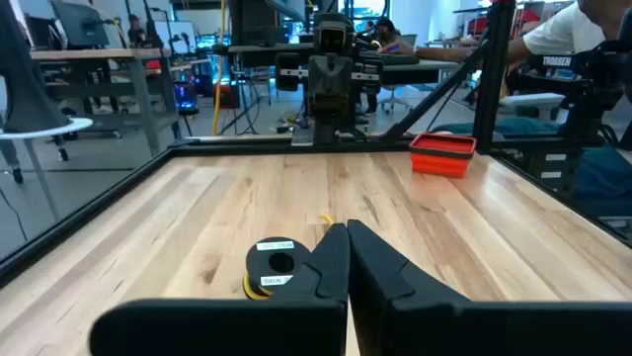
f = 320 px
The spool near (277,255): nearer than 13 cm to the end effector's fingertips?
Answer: nope
